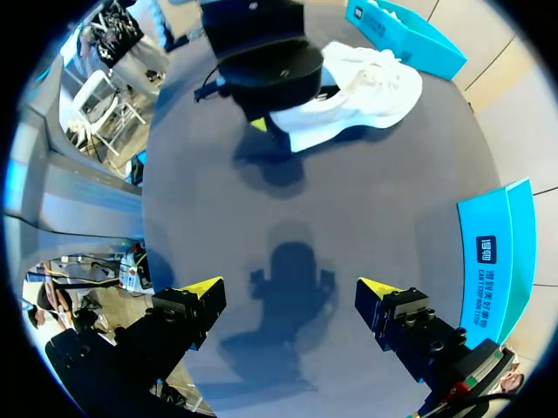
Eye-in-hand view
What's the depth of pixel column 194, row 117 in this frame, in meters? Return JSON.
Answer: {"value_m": 0.305}
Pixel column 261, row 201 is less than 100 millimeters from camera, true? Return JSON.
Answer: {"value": false}
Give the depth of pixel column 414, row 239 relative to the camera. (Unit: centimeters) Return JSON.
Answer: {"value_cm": 27.0}
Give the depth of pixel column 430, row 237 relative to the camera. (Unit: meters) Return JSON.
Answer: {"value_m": 0.270}
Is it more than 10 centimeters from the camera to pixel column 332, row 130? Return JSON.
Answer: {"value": true}
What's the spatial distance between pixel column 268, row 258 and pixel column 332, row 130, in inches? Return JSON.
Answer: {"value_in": 8.4}
